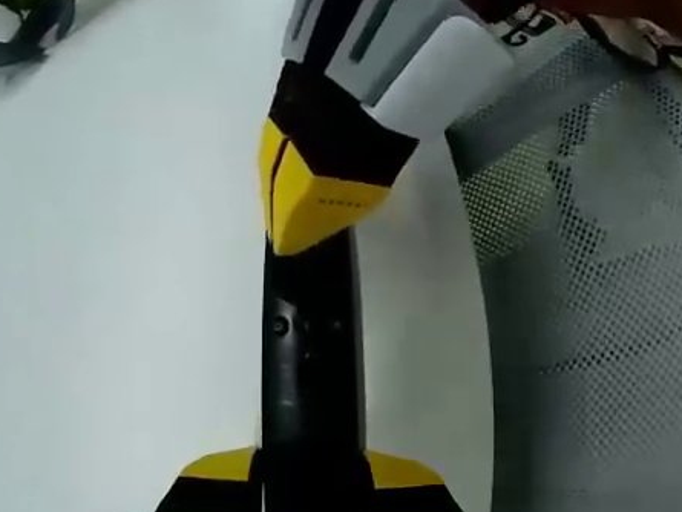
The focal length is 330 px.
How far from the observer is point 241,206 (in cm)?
16.0

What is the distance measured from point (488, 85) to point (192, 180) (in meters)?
0.155

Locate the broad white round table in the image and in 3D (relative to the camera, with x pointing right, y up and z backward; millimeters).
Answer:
(68, 279), at (-146, -9, -129)

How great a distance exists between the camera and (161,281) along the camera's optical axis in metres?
0.138

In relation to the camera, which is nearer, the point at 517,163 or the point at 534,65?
the point at 534,65

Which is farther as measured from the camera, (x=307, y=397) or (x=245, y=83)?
(x=245, y=83)

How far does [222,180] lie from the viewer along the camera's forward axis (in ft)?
0.544

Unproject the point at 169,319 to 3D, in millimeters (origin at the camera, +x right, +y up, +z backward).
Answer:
(-78, -28, -131)

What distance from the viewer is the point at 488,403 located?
0.444ft

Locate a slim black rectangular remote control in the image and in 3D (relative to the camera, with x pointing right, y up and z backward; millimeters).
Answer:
(307, 387), at (-12, -47, -110)

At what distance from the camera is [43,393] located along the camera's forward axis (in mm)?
101

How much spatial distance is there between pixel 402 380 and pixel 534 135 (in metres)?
0.171

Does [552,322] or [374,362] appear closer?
[374,362]

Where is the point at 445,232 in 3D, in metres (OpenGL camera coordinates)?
(0.057, 0.014, -0.171)

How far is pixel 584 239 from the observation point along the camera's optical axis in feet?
0.497

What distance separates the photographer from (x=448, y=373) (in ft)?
0.457

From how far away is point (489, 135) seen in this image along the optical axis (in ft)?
0.635

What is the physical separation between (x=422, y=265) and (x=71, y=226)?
0.658 ft

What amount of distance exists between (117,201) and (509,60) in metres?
0.191
